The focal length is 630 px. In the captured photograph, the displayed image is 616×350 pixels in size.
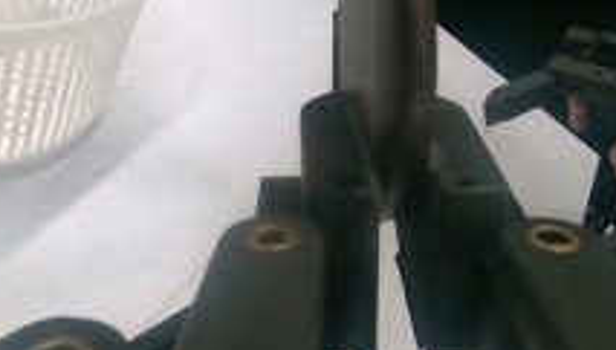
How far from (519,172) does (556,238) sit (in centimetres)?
43.8

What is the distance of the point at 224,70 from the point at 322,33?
108mm

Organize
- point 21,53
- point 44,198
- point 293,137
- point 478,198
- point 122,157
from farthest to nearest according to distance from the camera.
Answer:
point 293,137, point 122,157, point 44,198, point 21,53, point 478,198

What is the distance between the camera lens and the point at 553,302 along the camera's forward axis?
67 mm

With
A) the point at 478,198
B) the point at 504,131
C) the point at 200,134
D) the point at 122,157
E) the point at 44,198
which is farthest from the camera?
the point at 504,131

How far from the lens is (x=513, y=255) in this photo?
0.077 m

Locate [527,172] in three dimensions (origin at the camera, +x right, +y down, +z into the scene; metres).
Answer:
(0.179, -0.002, 0.503)

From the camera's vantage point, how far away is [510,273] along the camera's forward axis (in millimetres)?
76

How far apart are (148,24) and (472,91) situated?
27.8cm

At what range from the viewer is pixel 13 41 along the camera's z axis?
22.6 cm

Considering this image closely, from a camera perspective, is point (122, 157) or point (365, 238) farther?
point (122, 157)

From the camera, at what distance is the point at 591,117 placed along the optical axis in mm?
346

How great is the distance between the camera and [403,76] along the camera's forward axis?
0.090 metres

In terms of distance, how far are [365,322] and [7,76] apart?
0.200 metres

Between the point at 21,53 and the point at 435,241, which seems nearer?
the point at 435,241

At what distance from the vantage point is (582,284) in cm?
7.0

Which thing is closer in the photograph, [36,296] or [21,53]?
[21,53]

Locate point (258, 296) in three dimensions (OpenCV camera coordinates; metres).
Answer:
(-0.005, 0.014, 0.071)

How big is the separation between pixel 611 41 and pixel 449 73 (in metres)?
0.202

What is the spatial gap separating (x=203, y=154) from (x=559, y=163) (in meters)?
0.328

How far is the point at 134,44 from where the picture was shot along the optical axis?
0.383 m

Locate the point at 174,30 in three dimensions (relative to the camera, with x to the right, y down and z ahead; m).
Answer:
(-0.084, -0.091, 0.407)

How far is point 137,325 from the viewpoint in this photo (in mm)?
278
